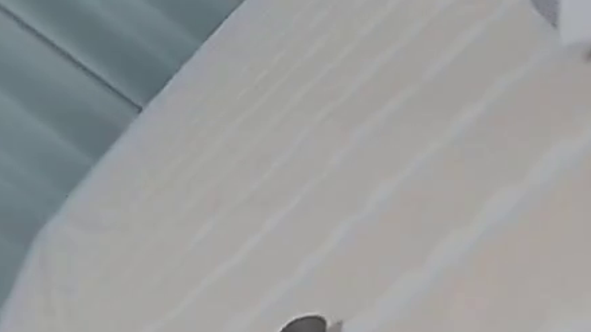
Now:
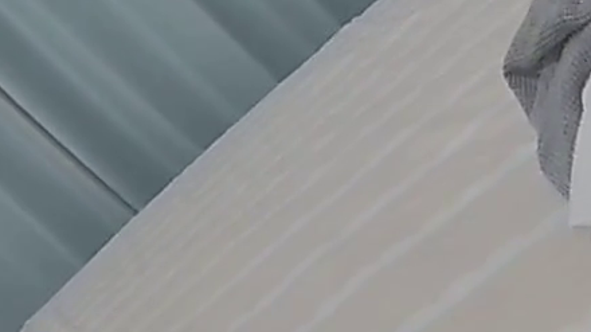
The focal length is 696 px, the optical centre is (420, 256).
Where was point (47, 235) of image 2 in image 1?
[59, 141]
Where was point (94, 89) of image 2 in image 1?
out of view
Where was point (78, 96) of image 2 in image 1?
[70, 5]
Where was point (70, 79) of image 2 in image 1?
out of view
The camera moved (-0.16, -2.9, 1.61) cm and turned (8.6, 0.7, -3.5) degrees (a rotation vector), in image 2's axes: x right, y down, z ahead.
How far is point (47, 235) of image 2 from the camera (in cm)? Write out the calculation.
Same point in image 1: (59, 141)
Lens distortion: too large to triangulate
Estimated depth ≈ 151.5 cm
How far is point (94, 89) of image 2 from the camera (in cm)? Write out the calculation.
Same point in image 1: out of view, so can't triangulate
Estimated depth ≈ 136.0 cm
